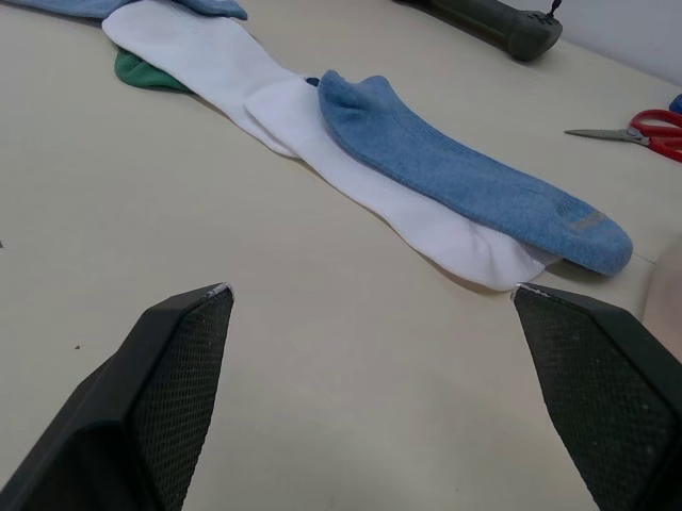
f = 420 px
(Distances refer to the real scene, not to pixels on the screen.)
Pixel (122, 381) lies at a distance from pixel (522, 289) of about nine centimetres.
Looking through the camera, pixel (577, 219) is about twenty-three centimetres away.
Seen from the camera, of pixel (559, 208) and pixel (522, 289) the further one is pixel (559, 208).
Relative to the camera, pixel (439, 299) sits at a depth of nineteen centimetres.
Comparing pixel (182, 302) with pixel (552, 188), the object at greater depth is pixel (552, 188).
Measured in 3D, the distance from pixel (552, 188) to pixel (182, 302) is twenty-four centimetres.
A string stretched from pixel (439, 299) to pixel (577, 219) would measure eleven centimetres.
